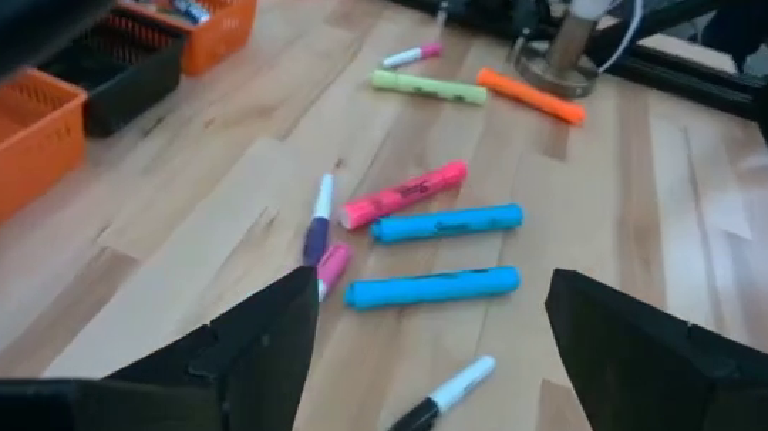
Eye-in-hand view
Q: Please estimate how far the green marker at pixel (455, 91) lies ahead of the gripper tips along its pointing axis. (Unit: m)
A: 0.392 m
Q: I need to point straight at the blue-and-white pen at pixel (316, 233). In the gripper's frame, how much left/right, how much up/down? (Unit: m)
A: 0.065 m to the left, then 0.071 m down
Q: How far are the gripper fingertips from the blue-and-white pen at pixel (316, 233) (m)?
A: 0.223 m
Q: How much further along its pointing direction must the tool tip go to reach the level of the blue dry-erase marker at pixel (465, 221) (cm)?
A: 22.8 cm
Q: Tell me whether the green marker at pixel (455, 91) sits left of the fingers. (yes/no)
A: No
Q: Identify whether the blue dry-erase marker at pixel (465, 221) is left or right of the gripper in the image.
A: Right
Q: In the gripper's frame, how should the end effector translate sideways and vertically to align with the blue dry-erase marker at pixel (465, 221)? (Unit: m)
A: 0.043 m to the right, then 0.072 m down
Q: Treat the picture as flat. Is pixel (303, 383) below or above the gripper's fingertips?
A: Below
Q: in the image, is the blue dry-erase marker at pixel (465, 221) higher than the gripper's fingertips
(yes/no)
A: Yes
